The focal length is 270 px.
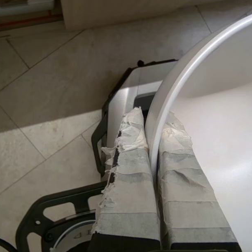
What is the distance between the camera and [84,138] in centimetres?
114.6

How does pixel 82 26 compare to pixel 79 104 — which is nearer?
pixel 82 26

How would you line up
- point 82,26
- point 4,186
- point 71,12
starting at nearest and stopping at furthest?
point 71,12
point 82,26
point 4,186

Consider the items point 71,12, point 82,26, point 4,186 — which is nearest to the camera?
point 71,12

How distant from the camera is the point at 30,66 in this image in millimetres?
1058

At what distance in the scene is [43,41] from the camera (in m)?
1.052

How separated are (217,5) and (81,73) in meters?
0.649

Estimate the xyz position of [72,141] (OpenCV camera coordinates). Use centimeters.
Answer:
(-22.7, 6.5, 113.9)

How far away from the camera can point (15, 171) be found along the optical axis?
1.114 meters

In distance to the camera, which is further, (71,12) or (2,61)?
(2,61)

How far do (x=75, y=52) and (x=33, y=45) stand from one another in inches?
6.37

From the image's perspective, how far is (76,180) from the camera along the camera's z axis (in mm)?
1168

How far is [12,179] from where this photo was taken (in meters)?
1.118

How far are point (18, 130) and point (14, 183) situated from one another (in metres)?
0.230

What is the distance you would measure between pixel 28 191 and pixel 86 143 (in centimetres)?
32.4

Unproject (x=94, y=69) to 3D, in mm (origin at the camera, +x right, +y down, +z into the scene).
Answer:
(-131, -231, 1105)

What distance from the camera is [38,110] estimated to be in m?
1.091

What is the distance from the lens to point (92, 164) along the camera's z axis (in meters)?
1.171

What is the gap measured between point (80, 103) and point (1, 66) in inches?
13.06

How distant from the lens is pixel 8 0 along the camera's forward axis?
798 millimetres

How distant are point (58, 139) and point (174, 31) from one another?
2.188 ft

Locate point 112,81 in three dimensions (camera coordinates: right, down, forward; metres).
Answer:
(-0.054, -0.182, 1.113)

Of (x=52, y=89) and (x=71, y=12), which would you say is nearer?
(x=71, y=12)
